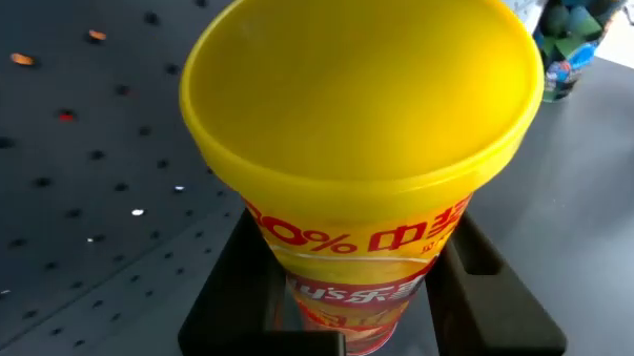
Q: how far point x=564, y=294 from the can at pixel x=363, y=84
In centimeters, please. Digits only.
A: 27.5
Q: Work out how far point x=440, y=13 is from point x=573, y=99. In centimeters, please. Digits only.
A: 45.7
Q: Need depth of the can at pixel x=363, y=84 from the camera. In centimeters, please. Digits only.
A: 6.0
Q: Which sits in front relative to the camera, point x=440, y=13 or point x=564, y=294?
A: point x=440, y=13
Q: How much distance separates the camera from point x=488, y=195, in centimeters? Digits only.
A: 31.5
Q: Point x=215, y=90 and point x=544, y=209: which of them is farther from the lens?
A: point x=544, y=209
